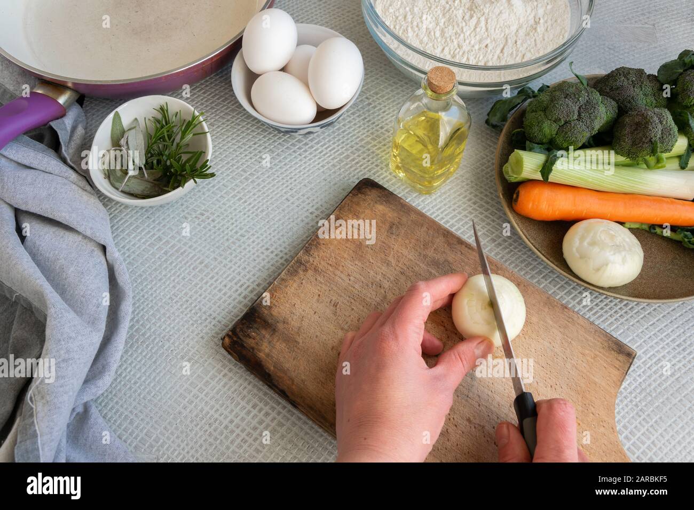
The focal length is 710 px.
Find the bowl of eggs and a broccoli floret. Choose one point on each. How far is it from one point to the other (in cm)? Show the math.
Bowl of eggs: at (295, 73), depth ≈ 64.2 cm
Broccoli floret: at (565, 116), depth ≈ 58.8 cm
Gap in the image plane ≈ 23.3 cm
Depth gap = 64.2 − 58.8 = 5.4 cm
Straight-line distance = √(gap in the image plane² + depth gap²) = √(23.3² + 5.4²) = 23.9 cm
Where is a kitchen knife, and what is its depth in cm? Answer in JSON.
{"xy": [518, 388], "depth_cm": 51.7}
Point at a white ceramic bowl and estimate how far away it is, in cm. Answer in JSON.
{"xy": [250, 77], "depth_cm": 65.2}
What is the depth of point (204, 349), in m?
0.581
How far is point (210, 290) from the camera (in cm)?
60.3
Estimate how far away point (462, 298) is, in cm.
55.8
